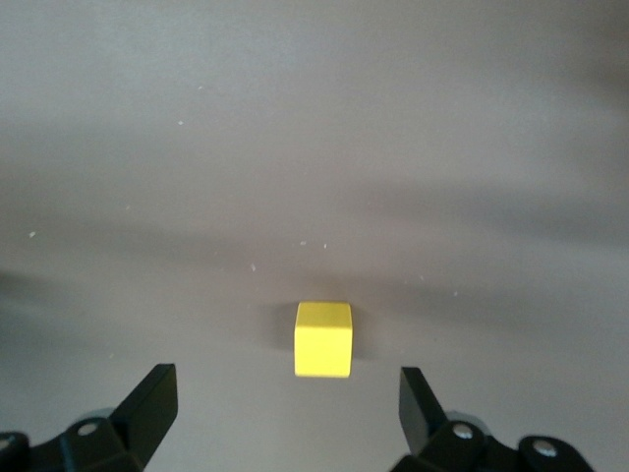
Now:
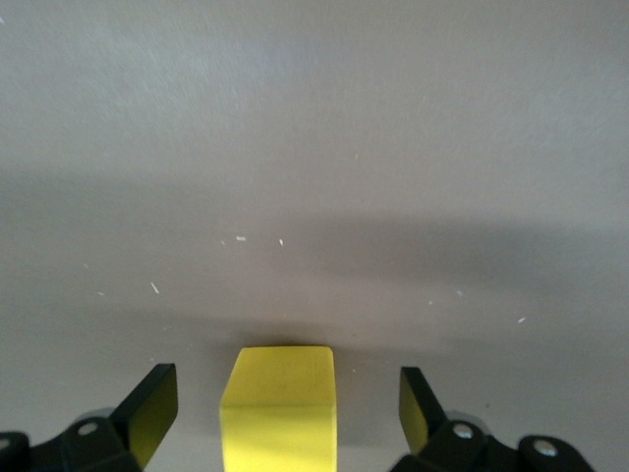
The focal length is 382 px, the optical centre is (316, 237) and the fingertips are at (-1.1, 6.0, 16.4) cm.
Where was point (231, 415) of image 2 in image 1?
[302, 334]
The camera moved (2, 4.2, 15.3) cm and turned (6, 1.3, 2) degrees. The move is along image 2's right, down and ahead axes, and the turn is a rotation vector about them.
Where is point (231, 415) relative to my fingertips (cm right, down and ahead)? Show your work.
Same point in image 1: (302, 334)
Lens distortion: small
Corrected for the turn = (302, 334) rotated by (-6, -1.3, -2) degrees = (297, 379)
Disparity in x = 297 - 231 = 66 px
Pixels from centre = 297 - 316 = -19 px
Depth = (focal length × move right - pixels from centre × move ahead) / disparity = (382 × 2 - (-19) × 15.3) / 66 = (764 - (-290.7)) / 66 = 1054.7 / 66 = 16.0 cm
Right of the camera = (x - centre x) × depth / focal length = (231 - 316) × 16.0 / 382 = -3.6 cm
Down from the camera = (y - centre y) × depth / focal length = (415 - 237) × 16.0 / 382 = 7.5 cm
From the fingertips = (right, down, depth) - fingertips = (-3.6, 7.5, 16.0) - (-1.1, 6.0, 16.4) = (-2.5, 1.5, -0.4) cm
Is that point where the fingertips would close? maybe
